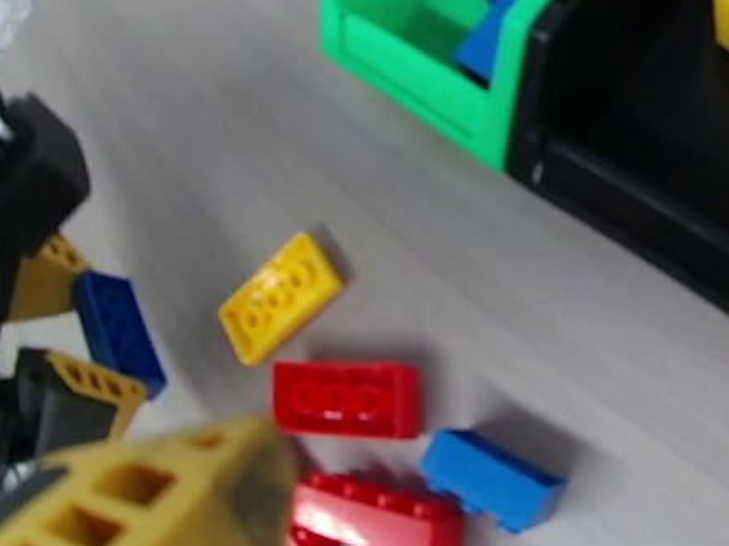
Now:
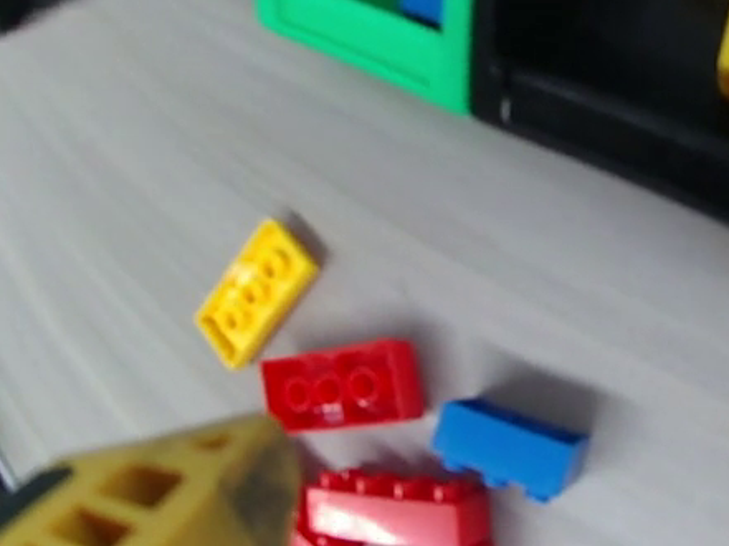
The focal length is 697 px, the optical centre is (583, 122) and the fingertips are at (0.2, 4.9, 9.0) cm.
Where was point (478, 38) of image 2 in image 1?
[521, 104]
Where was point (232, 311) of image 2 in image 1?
[254, 311]
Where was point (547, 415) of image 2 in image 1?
[531, 456]
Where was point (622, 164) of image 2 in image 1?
[635, 241]
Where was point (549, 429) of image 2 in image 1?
[530, 469]
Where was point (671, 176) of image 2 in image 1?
[679, 259]
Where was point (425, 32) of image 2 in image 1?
[474, 88]
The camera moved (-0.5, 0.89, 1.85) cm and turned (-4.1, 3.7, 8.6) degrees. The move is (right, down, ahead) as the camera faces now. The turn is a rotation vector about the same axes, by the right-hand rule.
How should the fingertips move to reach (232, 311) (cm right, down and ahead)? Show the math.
Same point in image 1: (254, 311)
Lens distortion: small
Corrected for the turn = (254, 311) rotated by (4.1, -3.7, -8.6) degrees = (234, 314)
Disparity in y = 314 - 311 = 3 px, too small to triangulate
Depth by eye ≈ 27.0 cm
Right of the camera ≈ -15.6 cm
Down from the camera ≈ 8.4 cm
From the fingertips = (right, down, depth) - fingertips = (-15.6, 8.4, 27.0) - (0.2, 4.9, 9.0) = (-15.8, 3.5, 18.0) cm
Between the fingers? no
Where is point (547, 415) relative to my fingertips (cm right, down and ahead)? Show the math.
Same point in image 1: (531, 456)
Lens distortion: too large to triangulate
Depth by eye ≈ 24.0 cm
Right of the camera ≈ -1.3 cm
Down from the camera ≈ 10.8 cm
From the fingertips = (right, down, depth) - fingertips = (-1.3, 10.8, 24.0) - (0.2, 4.9, 9.0) = (-1.5, 5.9, 15.0) cm
Between the fingers? no
